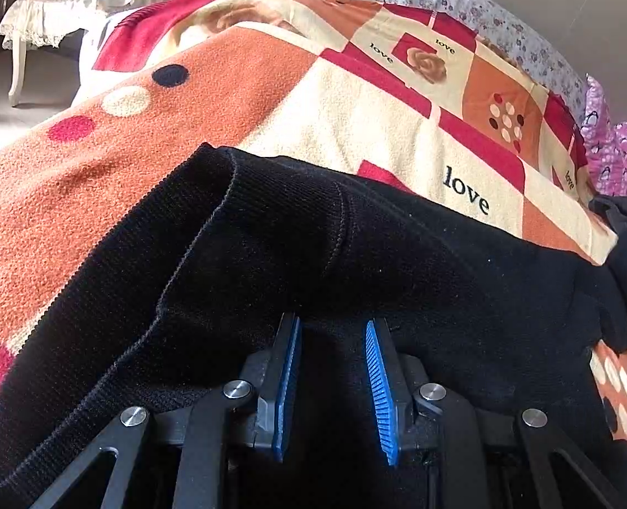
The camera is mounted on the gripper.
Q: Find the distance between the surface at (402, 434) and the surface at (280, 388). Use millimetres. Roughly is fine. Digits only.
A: 32
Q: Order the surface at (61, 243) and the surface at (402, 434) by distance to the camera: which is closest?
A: surface at (402, 434)
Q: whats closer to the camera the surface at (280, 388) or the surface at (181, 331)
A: surface at (280, 388)
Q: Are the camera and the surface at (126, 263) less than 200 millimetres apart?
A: yep
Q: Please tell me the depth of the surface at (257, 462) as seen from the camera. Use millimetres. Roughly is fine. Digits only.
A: 65
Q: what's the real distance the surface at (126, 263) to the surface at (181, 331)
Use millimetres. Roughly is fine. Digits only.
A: 30
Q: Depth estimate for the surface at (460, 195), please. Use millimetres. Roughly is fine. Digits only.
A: 278
